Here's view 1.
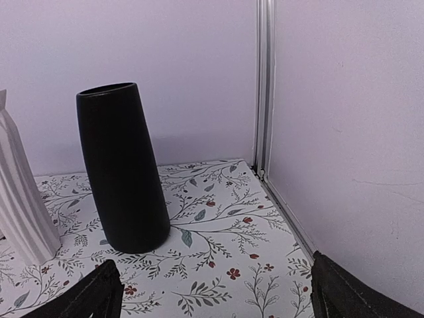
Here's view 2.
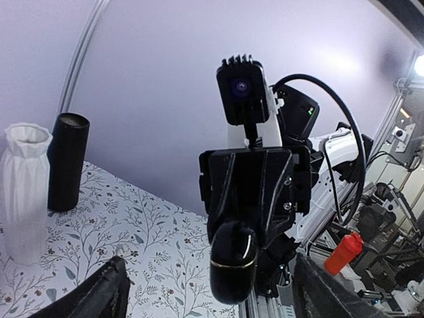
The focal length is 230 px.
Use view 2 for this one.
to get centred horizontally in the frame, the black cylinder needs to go right.
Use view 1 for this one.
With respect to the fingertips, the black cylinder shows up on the left side of the frame.
